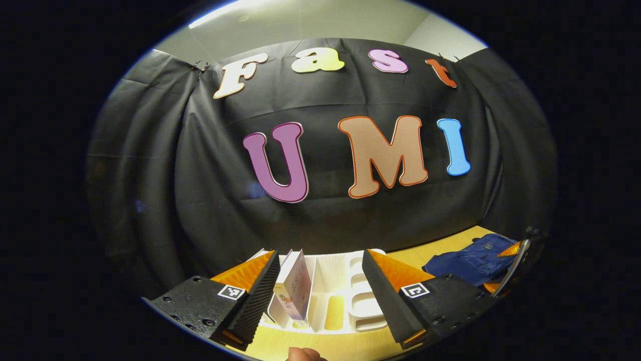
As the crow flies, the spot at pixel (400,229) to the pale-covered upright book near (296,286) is 50 cm.
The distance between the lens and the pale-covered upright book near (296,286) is 26 cm.
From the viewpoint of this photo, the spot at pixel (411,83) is 52 cm away.
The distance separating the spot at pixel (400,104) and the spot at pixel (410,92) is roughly 12 cm.
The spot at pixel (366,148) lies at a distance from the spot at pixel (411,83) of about 48 cm.
